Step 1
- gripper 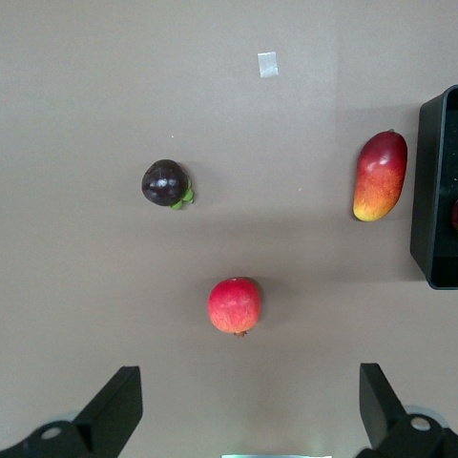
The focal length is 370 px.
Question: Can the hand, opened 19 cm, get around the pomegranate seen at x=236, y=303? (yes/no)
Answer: yes

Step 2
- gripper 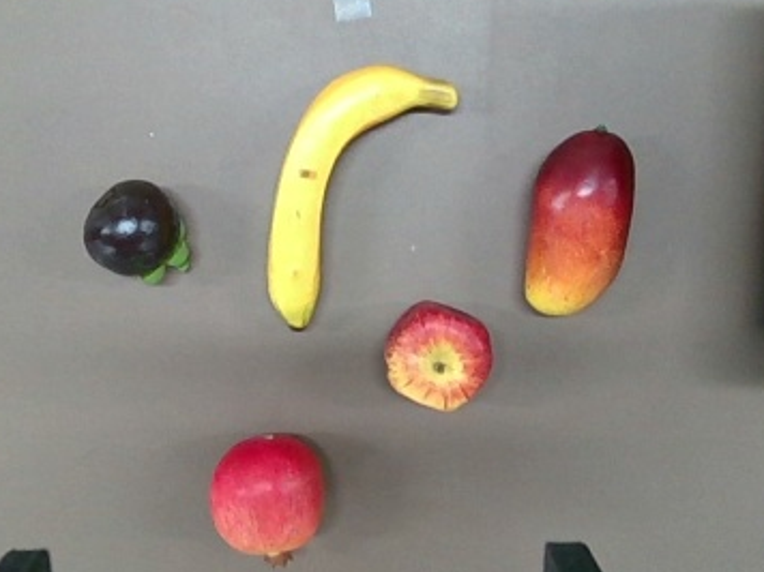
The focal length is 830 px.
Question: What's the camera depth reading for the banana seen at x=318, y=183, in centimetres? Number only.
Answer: 53.2

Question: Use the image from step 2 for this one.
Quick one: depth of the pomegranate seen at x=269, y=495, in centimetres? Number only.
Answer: 52.6

